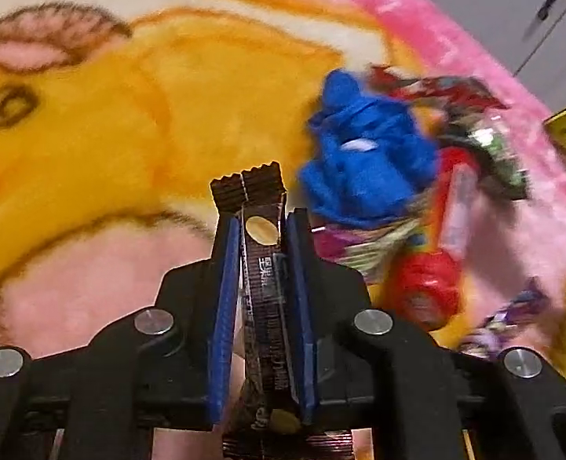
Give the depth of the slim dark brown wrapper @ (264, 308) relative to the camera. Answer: 10.5 centimetres or so.
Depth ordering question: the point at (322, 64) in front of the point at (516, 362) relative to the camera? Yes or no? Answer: No.
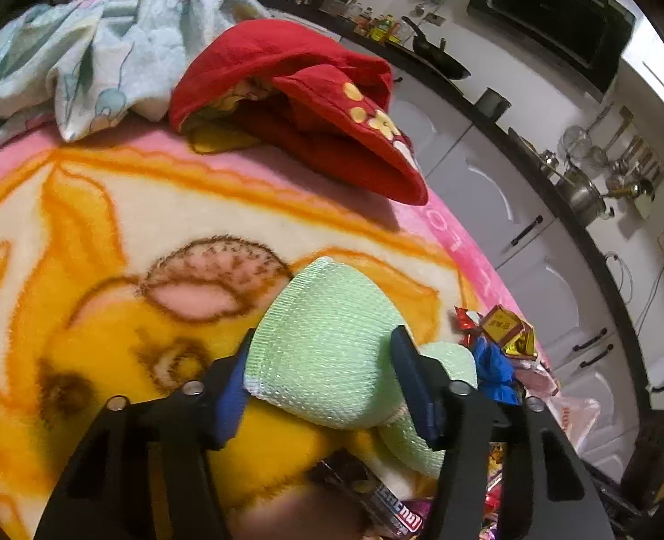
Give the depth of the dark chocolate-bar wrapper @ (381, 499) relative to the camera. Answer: 8.6 centimetres or so.
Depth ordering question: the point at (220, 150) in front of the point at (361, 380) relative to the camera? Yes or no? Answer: No.
